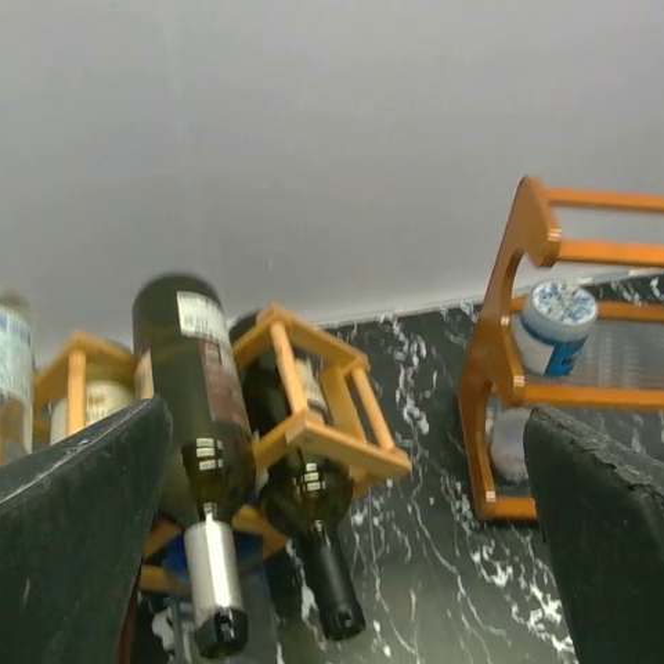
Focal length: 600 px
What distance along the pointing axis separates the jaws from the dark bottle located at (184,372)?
0.162 m
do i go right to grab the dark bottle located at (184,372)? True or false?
false
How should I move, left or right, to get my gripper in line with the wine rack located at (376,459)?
right
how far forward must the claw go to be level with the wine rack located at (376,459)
0.141 m
